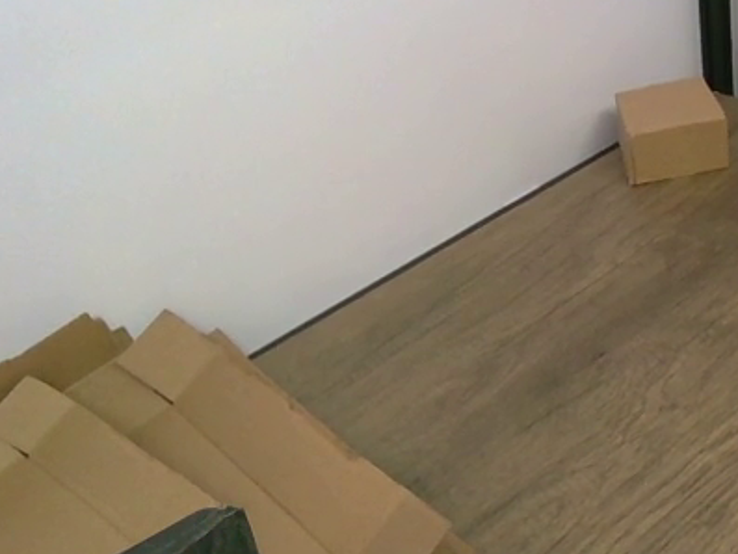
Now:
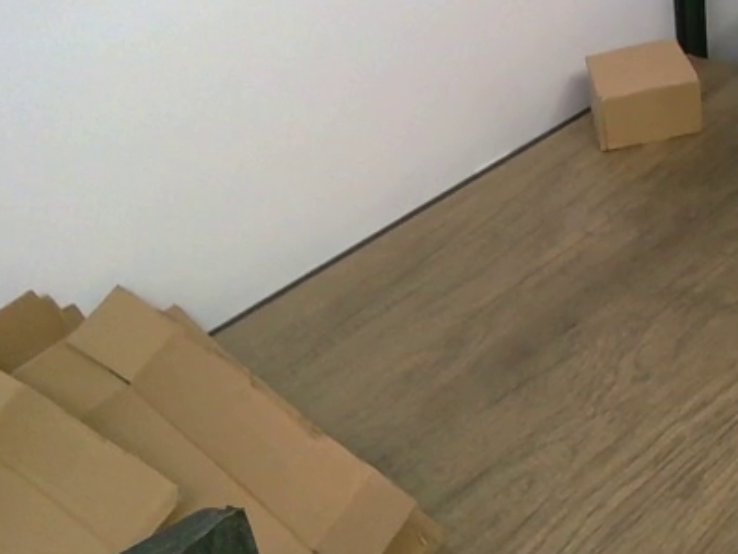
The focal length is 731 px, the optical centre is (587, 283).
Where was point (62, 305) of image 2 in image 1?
[112, 328]
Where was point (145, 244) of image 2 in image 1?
[192, 270]
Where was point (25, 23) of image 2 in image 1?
[93, 62]
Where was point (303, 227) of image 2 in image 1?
[341, 256]
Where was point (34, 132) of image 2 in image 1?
[96, 163]
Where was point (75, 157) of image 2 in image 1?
[131, 186]
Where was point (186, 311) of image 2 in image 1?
[228, 335]
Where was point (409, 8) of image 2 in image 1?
[447, 47]
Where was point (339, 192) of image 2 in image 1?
[375, 222]
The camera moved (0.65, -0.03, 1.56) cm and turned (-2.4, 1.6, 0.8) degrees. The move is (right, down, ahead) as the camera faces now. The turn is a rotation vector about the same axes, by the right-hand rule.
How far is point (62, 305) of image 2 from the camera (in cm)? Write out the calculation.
Same point in image 1: (112, 328)
Lens distortion: too large to triangulate
Depth by eye ≈ 56.4 cm
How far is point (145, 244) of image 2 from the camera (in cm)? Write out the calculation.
Same point in image 1: (192, 270)
Lens distortion: small
Corrected for the turn = (192, 270) rotated by (2.4, -1.6, -0.8) degrees = (164, 245)
Shift in x = 164 - 145 = 19 px
Pixels from centre = 164 - 587 = -423 px
Depth = (focal length · move right - pixels from centre · move ahead) / shift = (731 · 0.65 - (-423) · 1.56) / 19 = (475.15 - (-659.88)) / 19 = 1135.03 / 19 = 59.7 cm
